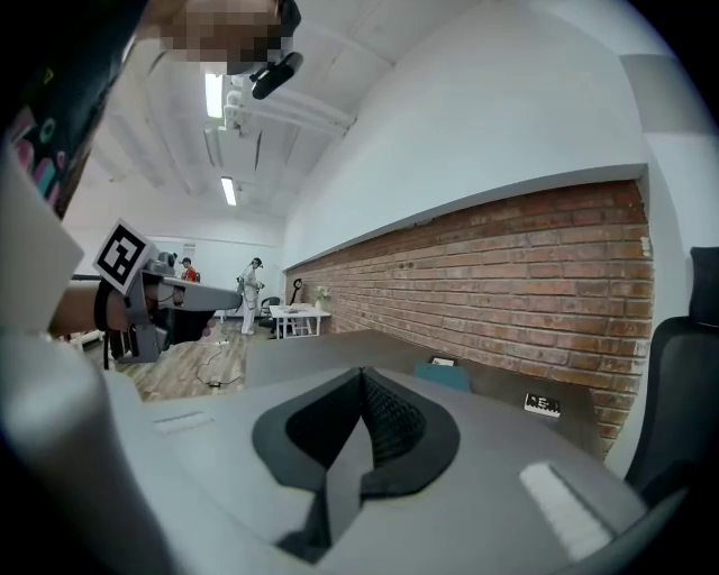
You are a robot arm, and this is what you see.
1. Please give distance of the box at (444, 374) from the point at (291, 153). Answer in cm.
Roughly 326.8cm
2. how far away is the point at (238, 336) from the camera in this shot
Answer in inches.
Roughly 108.6in
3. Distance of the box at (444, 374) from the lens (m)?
Roughly 0.411m
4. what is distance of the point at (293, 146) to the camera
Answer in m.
Roughly 2.075m
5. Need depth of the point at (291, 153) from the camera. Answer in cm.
Roughly 221.2cm
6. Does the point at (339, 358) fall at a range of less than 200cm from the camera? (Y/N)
Y
